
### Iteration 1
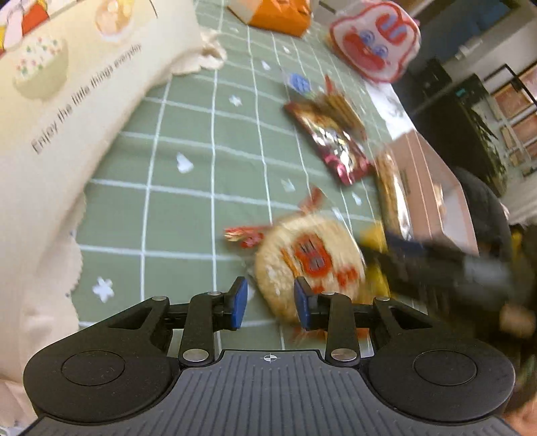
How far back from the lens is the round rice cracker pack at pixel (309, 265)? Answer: 6.5 inches
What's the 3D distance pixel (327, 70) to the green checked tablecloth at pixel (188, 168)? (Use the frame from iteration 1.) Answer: 14.9 inches

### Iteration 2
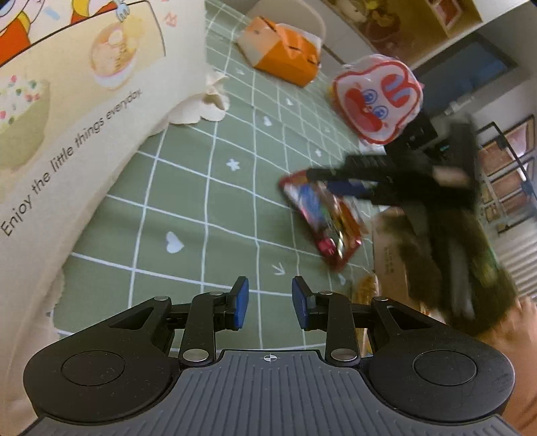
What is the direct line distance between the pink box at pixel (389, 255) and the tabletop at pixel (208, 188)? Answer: 10.9 inches

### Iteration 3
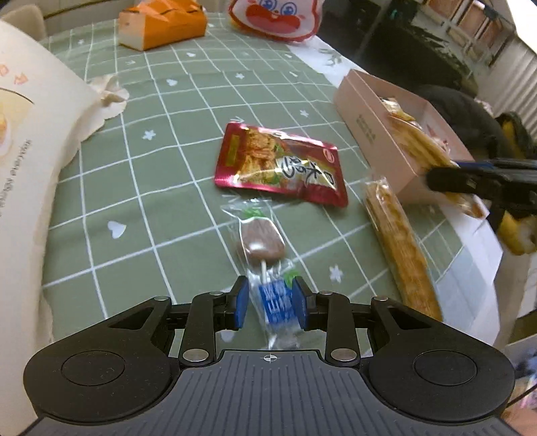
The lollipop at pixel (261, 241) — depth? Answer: 7.3 inches
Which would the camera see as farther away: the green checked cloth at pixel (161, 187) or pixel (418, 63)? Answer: pixel (418, 63)
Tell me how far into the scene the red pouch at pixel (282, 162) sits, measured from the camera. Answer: 8.9 inches
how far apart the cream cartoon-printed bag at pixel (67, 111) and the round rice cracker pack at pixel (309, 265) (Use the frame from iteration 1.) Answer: 7.2 inches
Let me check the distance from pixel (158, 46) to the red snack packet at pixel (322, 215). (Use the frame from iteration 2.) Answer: 9.4 inches
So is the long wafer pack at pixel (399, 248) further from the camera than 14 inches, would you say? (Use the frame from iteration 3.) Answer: no
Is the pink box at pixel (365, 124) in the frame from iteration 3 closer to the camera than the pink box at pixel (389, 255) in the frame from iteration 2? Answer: yes
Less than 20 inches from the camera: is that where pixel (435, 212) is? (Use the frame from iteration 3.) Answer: yes
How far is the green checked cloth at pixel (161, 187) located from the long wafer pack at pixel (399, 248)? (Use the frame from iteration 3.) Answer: 8.4 inches
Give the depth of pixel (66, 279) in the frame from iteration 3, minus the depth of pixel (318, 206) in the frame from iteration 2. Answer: -6.1 inches
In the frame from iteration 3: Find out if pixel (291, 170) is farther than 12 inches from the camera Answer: no
